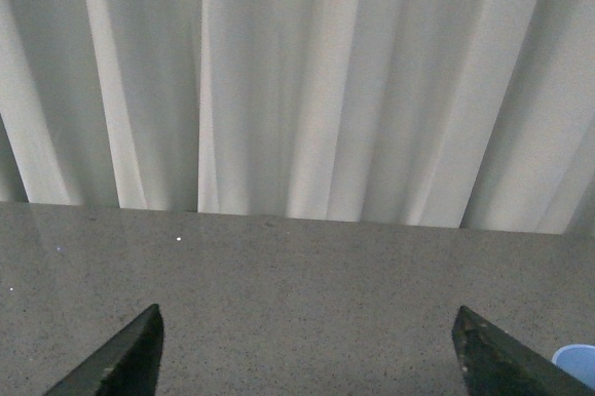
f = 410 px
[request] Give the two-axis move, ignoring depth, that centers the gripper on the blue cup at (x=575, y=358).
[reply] 23.9 cm right, 17.9 cm down.
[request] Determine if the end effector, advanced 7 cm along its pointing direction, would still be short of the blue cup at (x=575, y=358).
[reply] Yes.
